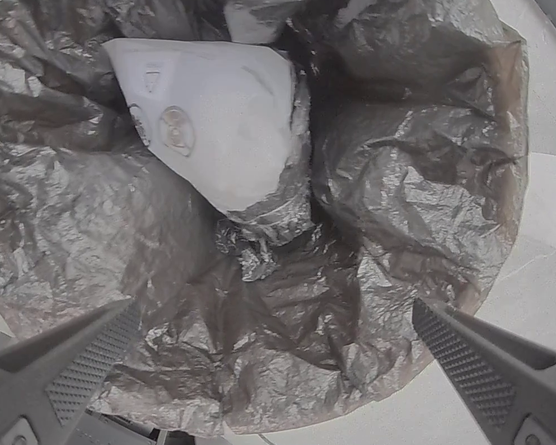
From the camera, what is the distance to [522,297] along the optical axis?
16.40 inches

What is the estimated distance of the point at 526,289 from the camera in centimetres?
41.2

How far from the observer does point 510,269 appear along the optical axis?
395 mm

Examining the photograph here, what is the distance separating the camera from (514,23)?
0.866 ft
